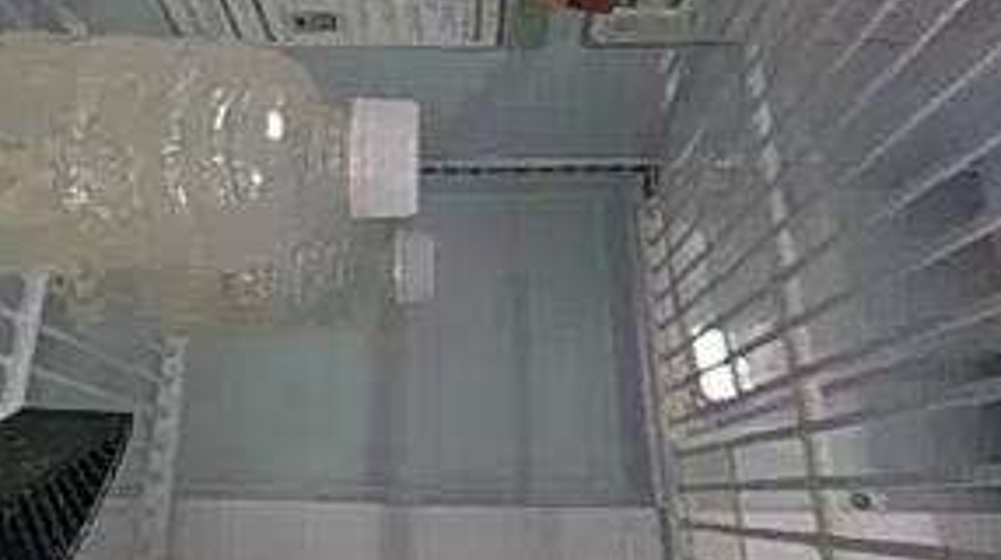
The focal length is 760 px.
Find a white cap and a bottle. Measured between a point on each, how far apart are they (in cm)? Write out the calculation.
White cap: pixel (386, 117), depth ≈ 19.1 cm
Bottle: pixel (26, 152), depth ≈ 17.1 cm
Offset in the image plane ≈ 8.1 cm
Depth offset = 19.1 - 17.1 = 2.0 cm
Distance = sqrt(offset in the image plane^2 + depth offset^2) = sqrt(8.1^2 + 2.0^2) = 8.3 cm
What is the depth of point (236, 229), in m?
0.182
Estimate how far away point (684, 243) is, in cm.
39.2
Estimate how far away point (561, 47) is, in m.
0.342
